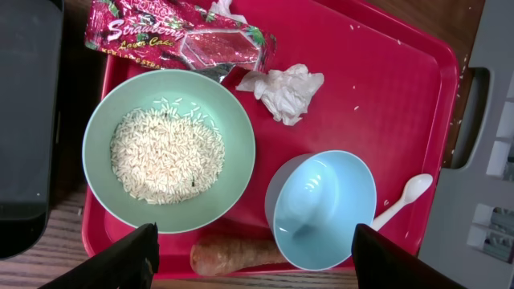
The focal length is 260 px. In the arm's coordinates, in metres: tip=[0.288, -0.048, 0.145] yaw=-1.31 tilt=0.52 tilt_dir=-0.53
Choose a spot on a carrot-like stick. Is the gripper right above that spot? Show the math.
Carrot-like stick: at (222, 254)
Going straight down, the gripper lands at: (195, 168)
Offset right in the image ≈ 0.019 m
Offset up in the image ≈ -0.072 m
Image right, in the arm's axes = (cos(yaw), sin(yaw)) = (cos(-1.31), sin(-1.31)) = (0.258, -0.966)
Image up, in the arm's axes = (-sin(yaw), cos(yaw)) = (0.966, 0.258)
Move = offset right × image right + offset up × image up = 0.019 × (0.258, -0.966) + (-0.072) × (0.966, 0.258) = (-0.065, -0.037) m
Target = tip + move = (0.288, -0.048) + (-0.065, -0.037) = (0.223, -0.085) m
Distance to move = √((-0.065)² + (-0.037)²) = 0.075 m
Lined up (within 0.02 m)? 0.075 ≥ 0.02, so no
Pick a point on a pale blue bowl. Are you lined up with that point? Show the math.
Pale blue bowl: at (322, 191)
Going straight down, the gripper lands at: (195, 168)
Offset right in the image ≈ 0.143 m
Offset up in the image ≈ -0.038 m
Image right, in the arm's axes = (cos(yaw), sin(yaw)) = (cos(-1.31), sin(-1.31)) = (0.258, -0.966)
Image up, in the arm's axes = (-sin(yaw), cos(yaw)) = (0.966, 0.258)
Move = offset right × image right + offset up × image up = 0.143 × (0.258, -0.966) + (-0.038) × (0.966, 0.258) = (0.000, -0.148) m
Target = tip + move = (0.288, -0.048) + (0.000, -0.148) = (0.288, -0.196) m
Distance to move = √(0.000² + (-0.148)²) = 0.148 m
Lined up (within 0.02 m)? 0.148 ≥ 0.02, so no
